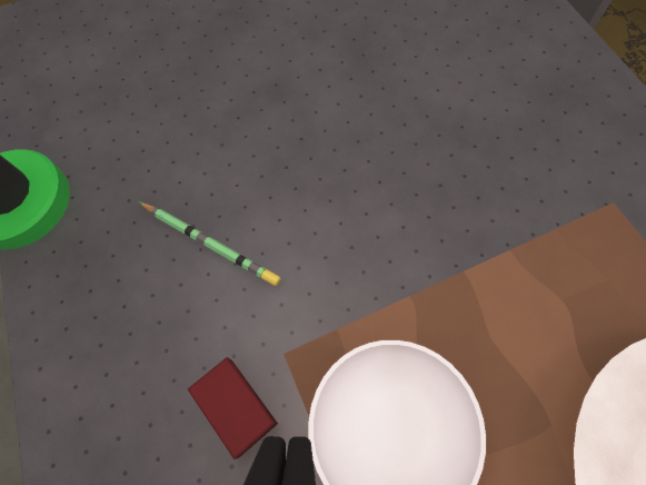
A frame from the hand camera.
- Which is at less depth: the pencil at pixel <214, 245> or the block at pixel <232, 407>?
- the block
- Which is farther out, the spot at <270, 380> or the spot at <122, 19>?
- the spot at <122, 19>
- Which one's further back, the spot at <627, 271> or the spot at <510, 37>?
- the spot at <510, 37>
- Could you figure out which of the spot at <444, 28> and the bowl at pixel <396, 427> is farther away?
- the spot at <444, 28>
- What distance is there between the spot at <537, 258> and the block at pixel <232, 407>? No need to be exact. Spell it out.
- ten inches
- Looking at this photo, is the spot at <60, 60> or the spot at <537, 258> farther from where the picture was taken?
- the spot at <60, 60>
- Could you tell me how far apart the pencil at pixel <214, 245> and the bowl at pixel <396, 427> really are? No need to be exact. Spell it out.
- eight inches
